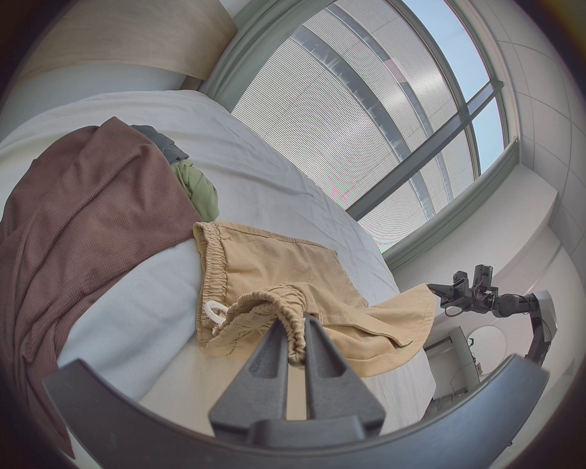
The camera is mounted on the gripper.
### which of the surface at (x=365, y=203) and the surface at (x=169, y=217) does the camera see from farther away
the surface at (x=365, y=203)

### What is the direct line distance between the surface at (x=258, y=96) and the surface at (x=169, y=217)? A rough figure will do.
about 113cm

### Which lies at a shorter distance from the camera: the surface at (x=327, y=142) or the surface at (x=258, y=96)?
the surface at (x=258, y=96)

### Quick check: how far is the surface at (x=365, y=203) from the surface at (x=435, y=200)? A rough figure will do.
about 86cm

### Estimate how far from the lens the surface at (x=435, y=200) is. A rough figure will do.
about 133cm

### Depth estimate for the surface at (x=433, y=177), please. A rough figure will do.
about 118cm

### What's the range from the camera to the surface at (x=281, y=260)? A rough figure will do.
about 30cm

